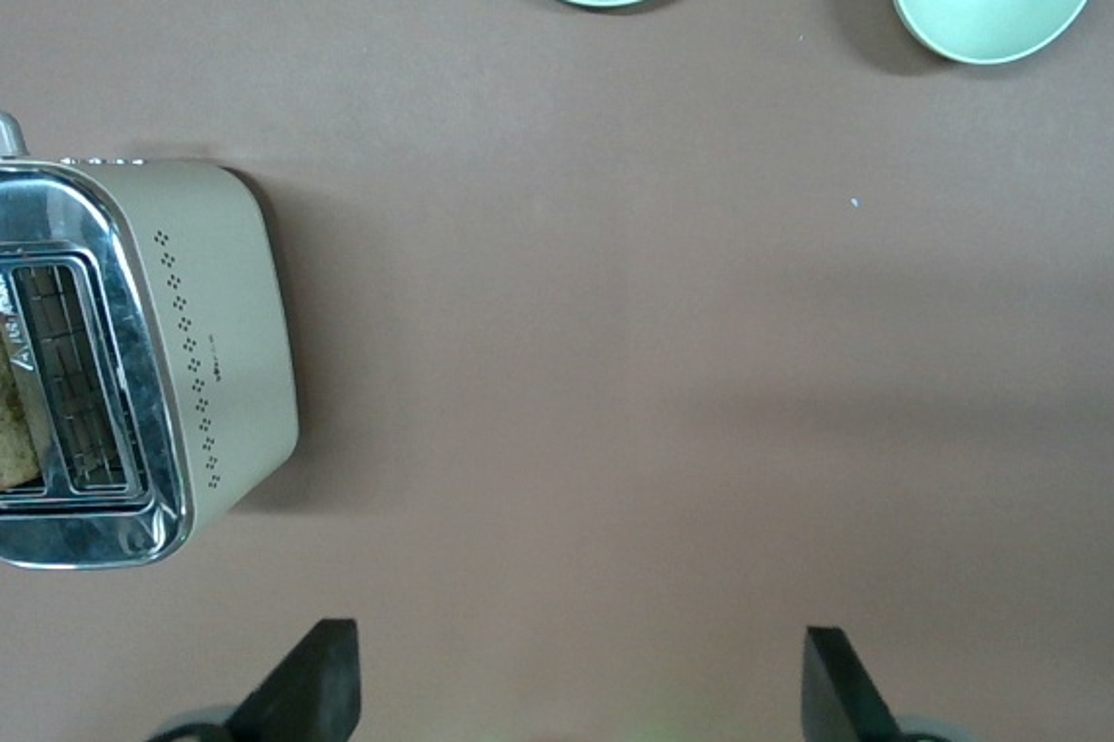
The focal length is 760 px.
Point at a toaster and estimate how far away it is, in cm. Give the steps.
Location: (211, 345)
Opposite edges: (148, 160), (148, 561)
Size in pixels = 561 - 160 = 401 px
Actual size ~ 25.9 cm
Depth = focal length * actual size / size in pixels = 760 * 25.9 / 401 = 49.1 cm
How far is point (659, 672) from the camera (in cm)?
68.7
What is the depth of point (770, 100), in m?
0.556
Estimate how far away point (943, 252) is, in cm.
58.2
